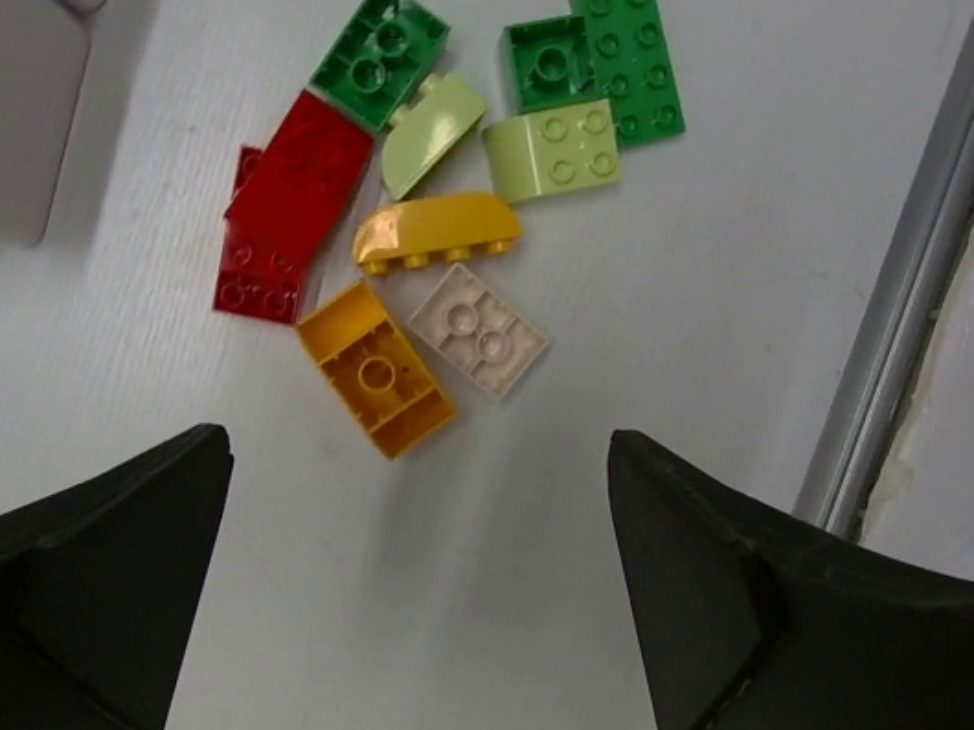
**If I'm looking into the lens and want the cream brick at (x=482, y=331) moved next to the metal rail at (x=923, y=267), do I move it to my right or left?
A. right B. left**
B

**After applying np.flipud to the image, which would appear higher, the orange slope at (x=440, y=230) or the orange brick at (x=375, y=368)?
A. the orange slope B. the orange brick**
B

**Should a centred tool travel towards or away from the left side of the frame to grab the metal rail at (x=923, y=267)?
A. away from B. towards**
A

